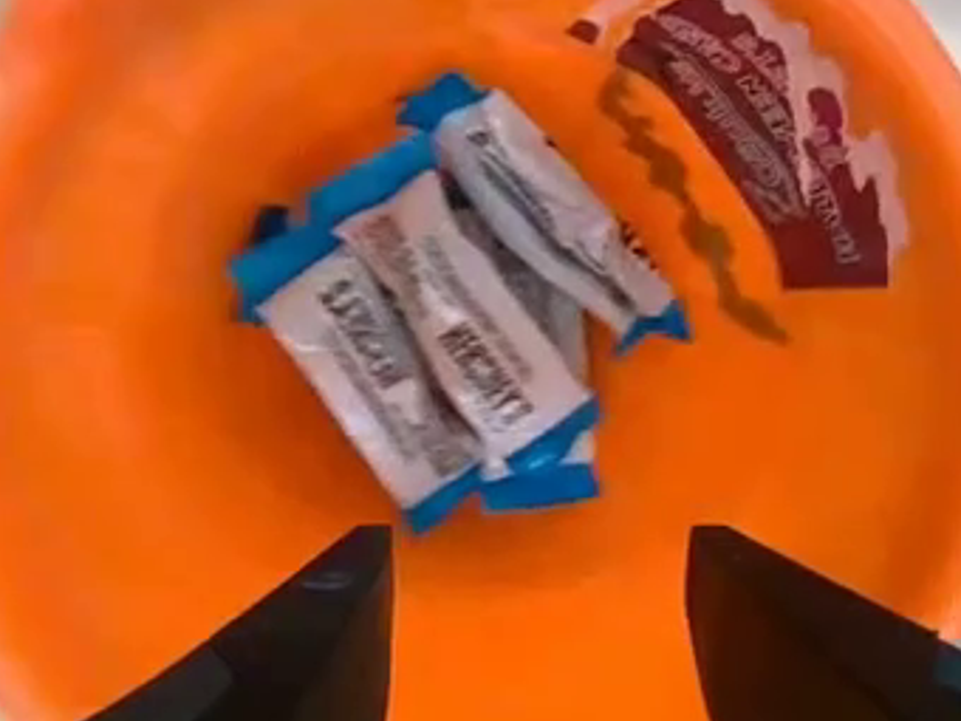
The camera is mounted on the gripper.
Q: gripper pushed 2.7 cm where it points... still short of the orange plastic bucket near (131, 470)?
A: Yes
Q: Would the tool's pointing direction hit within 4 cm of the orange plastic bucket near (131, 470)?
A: No
